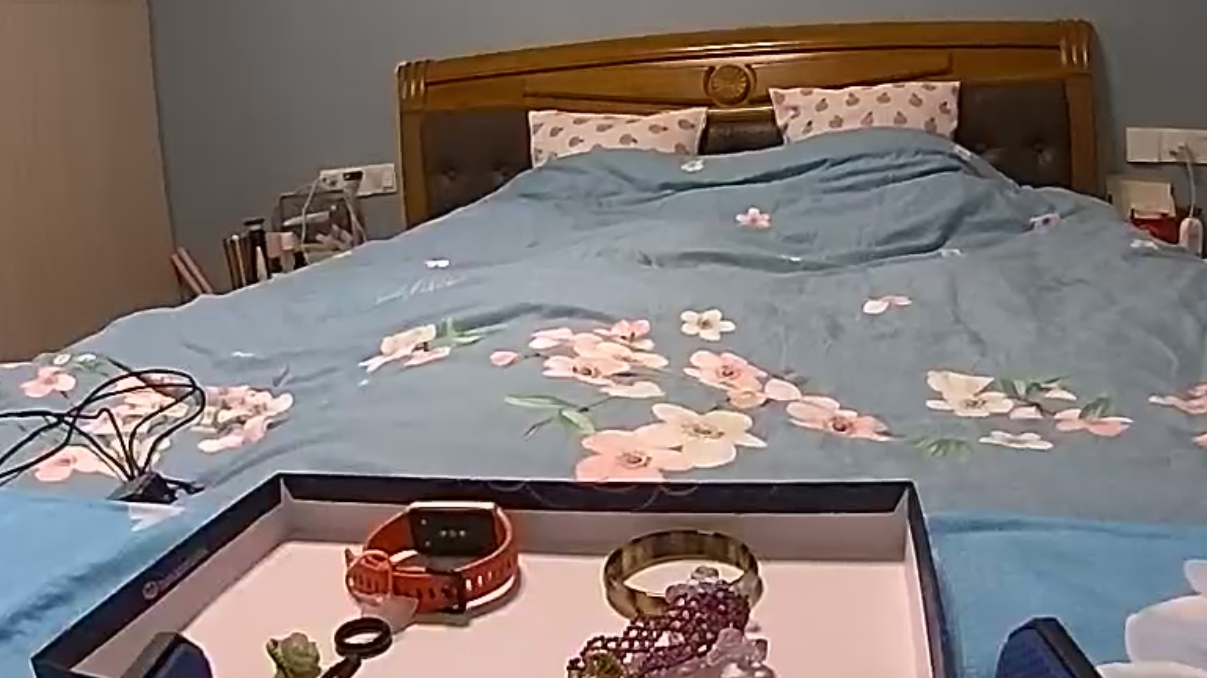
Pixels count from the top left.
[request] From where this photo was taken, how far away is the orange watch seen at x=441, y=535?
A) 0.4 metres B) 0.2 metres
[reply] A
[request] From this vantage point, how far off is the carved wooden headboard seen at x=1027, y=110?
A) 2.1 metres B) 1.0 metres
[reply] A
[request] Tell me if the orange watch seen at x=441, y=535 is wider than 0.12 metres.
A) No B) Yes
[reply] A
